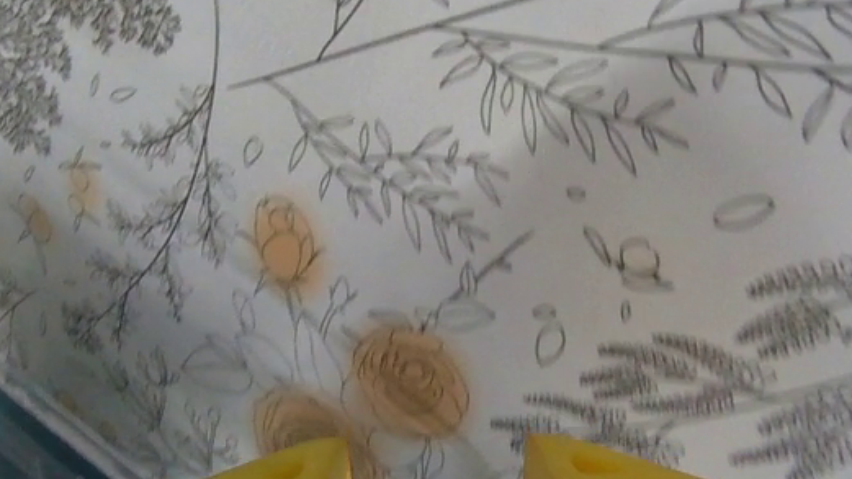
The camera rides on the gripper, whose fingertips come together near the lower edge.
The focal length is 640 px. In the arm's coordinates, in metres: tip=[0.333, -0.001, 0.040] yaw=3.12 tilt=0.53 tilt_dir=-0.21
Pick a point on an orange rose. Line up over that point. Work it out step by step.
Orange rose: pixel (412, 383)
Going straight down, the gripper lands at: (517, 368)
Gap right in the picture ≈ -0.023 m
Gap up in the picture ≈ -0.010 m
Picture right, in the arm's axes = (cos(yaw), sin(yaw)) = (cos(3.12), sin(3.12)) = (-1.000, 0.022)
Picture up, in the arm's axes = (-sin(yaw), cos(yaw)) = (-0.022, -1.000)
Move = gap right × picture right + gap up × picture up = -0.023 × (-1.000, 0.022) + (-0.010) × (-0.022, -1.000) = (0.023, 0.009) m
Goal = tip + move = (0.333, -0.001) + (0.023, 0.009) = (0.356, 0.008) m
Distance to move = √(0.023² + 0.009²) = 0.025 m
Lined up to begin with (within 0.02 m)? 0.025 ≥ 0.02, so no
